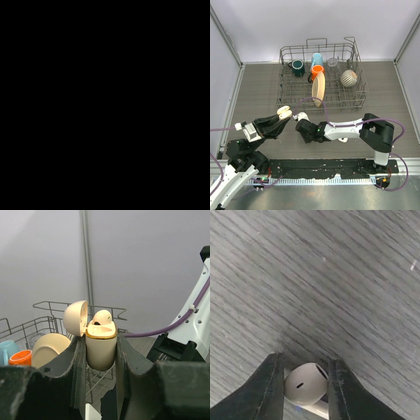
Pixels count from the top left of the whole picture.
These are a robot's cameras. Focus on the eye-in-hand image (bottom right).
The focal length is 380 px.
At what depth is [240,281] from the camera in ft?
0.477

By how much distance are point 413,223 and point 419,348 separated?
0.153ft

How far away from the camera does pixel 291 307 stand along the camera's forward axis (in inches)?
5.75

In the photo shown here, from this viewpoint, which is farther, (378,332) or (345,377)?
(378,332)

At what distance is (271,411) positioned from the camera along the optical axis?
95 mm

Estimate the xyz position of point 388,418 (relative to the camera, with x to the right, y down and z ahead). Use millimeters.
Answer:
(17, 23, 85)

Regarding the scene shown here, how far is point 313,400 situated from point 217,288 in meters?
0.057

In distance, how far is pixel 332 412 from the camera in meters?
0.106

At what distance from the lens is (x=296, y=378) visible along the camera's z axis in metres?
0.144

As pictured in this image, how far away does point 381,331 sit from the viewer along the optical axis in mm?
145

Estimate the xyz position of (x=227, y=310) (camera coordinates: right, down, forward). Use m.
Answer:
(-0.034, -0.002, 0.148)

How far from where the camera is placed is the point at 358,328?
146mm

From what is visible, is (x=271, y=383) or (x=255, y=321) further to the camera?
(x=255, y=321)

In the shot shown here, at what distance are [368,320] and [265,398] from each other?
0.061 metres

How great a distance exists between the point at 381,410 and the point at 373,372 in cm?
6.0

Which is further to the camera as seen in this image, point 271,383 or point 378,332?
point 378,332

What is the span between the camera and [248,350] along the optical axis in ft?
0.498
